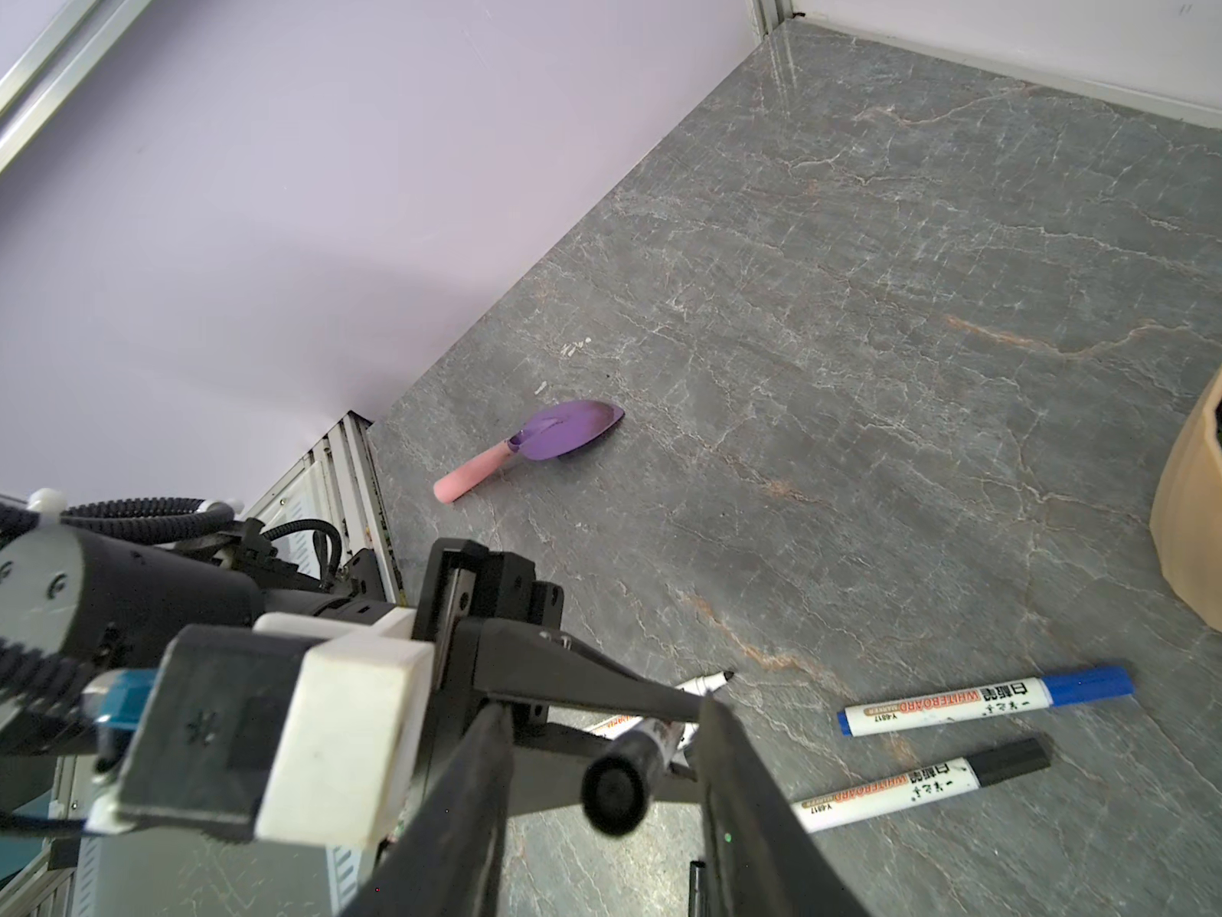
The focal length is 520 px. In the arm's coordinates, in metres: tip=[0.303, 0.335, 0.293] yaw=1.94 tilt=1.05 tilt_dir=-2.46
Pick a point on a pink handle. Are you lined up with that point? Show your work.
Pink handle: at (479, 468)
Where the gripper would land if lowered straight down: (637, 736)
Gap right in the picture ≈ -0.269 m
Gap up in the picture ≈ 0.225 m
Picture right, in the arm's axes = (cos(yaw), sin(yaw)) = (cos(1.94), sin(1.94)) = (-0.361, 0.933)
Picture up, in the arm's axes = (-sin(yaw), cos(yaw)) = (-0.933, -0.361)
Move = gap right × picture right + gap up × picture up = -0.269 × (-0.361, 0.933) + 0.225 × (-0.933, -0.361) = (-0.113, -0.332) m
New position = tip + move = (0.303, 0.335) + (-0.113, -0.332) = (0.190, 0.003) m
Distance to move = √((-0.113)² + (-0.332)²) = 0.351 m
Lined up (within 0.02 m)? 0.351 ≥ 0.02, so no
